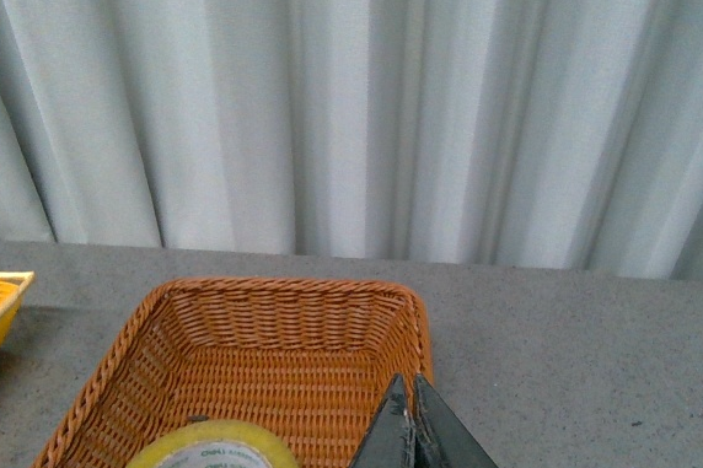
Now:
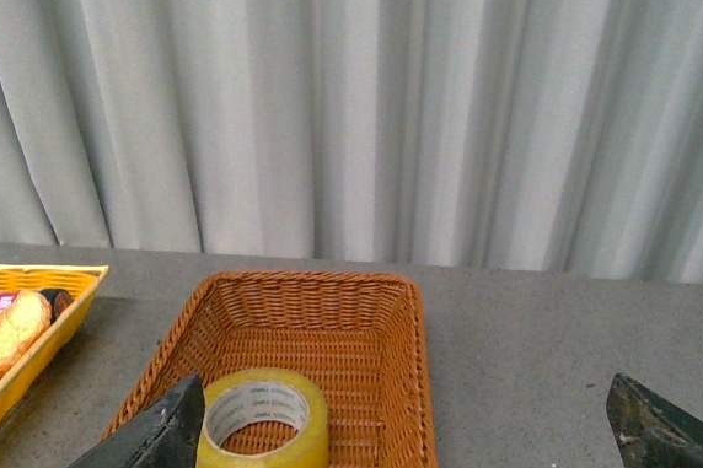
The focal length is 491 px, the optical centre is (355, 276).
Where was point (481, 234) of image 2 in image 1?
[491, 225]
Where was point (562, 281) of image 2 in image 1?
[587, 282]
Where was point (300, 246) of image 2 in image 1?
[278, 240]
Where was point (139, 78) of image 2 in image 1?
[67, 32]
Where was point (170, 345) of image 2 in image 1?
[97, 387]
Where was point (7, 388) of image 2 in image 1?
out of view
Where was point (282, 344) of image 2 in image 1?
[250, 372]
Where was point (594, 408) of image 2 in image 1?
[644, 457]
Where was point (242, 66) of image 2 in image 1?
[198, 18]
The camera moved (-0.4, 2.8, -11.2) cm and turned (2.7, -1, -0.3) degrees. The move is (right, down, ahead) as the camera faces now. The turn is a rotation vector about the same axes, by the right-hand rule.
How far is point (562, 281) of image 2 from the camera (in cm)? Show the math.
Same point in image 1: (587, 282)
Lens distortion: small
With the camera's turn undone = (587, 282) rotated by (-2.7, 1, 0.3) degrees = (598, 307)
Parallax in x = 598 − 562 = 36 px
Pixels from centre = 598 − 355 = 243 px
Depth = (focal length × move right − pixels from centre × move ahead) / parallax = (491 × (-0.4) − 243 × (-11.2)) / 36 = (-196.4 − (-2721.6)) / 36 = 2525.2 / 36 = 70.1 cm
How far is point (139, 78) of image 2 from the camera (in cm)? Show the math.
Same point in image 1: (67, 32)
Lens distortion: small
With the camera's turn undone = (67, 32) rotated by (-2.7, 1, 0.3) degrees = (86, 61)
Parallax in x = 86 − 139 = -53 px
Pixels from centre = 86 − 355 = -269 px
Depth = (focal length × move right − pixels from centre × move ahead) / parallax = (491 × (-0.4) − (-269) × (-11.2)) / (-53) = (-196.4 − 3012.8) / (-53) = -3209.2 / (-53) = 60.6 cm
